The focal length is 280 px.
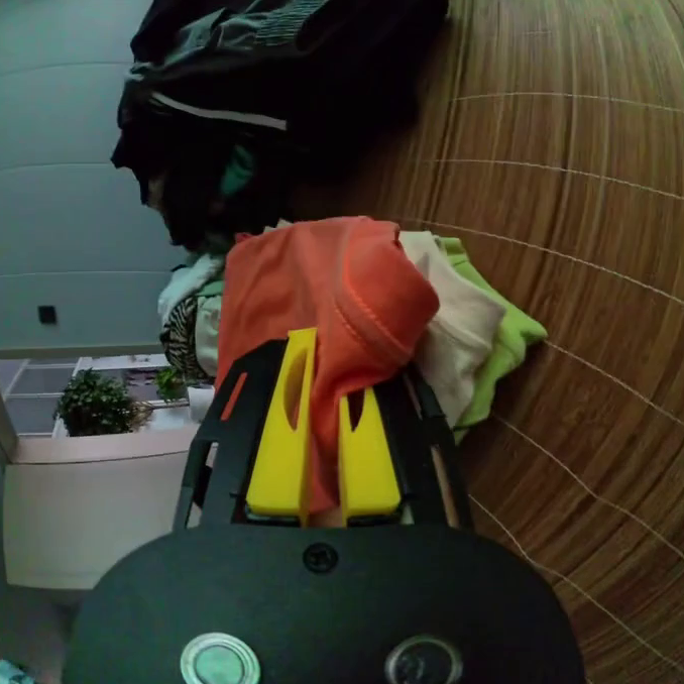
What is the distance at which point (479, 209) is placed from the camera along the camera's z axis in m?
0.247

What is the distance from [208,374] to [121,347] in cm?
152.9

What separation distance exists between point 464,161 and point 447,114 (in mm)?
71

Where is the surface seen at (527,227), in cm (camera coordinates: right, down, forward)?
(16.8, -10.2, 21.2)

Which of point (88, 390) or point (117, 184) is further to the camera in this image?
point (88, 390)

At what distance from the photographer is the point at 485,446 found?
250 millimetres

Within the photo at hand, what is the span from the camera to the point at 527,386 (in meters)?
0.220

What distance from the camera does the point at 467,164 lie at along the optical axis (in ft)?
0.816

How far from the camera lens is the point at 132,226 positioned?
1.391 metres

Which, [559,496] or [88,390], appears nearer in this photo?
[559,496]

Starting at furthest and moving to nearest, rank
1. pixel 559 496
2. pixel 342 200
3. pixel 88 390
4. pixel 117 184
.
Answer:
pixel 88 390 > pixel 117 184 > pixel 342 200 > pixel 559 496

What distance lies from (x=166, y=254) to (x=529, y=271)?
197.7cm

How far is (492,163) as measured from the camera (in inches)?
8.90

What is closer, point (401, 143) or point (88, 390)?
point (401, 143)

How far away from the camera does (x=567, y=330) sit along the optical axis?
192 millimetres

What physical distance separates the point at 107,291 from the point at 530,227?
2.126m

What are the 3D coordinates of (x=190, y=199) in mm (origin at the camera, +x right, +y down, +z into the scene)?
(-313, -300, 493)

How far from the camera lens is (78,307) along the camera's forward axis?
1.359 m

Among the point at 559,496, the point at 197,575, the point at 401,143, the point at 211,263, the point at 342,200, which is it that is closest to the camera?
the point at 197,575

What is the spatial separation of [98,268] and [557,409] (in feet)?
7.090

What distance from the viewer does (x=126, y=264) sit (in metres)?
1.463

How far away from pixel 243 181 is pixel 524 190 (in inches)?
18.74

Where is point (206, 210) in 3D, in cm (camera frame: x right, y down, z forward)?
(-28.9, -28.5, 52.6)
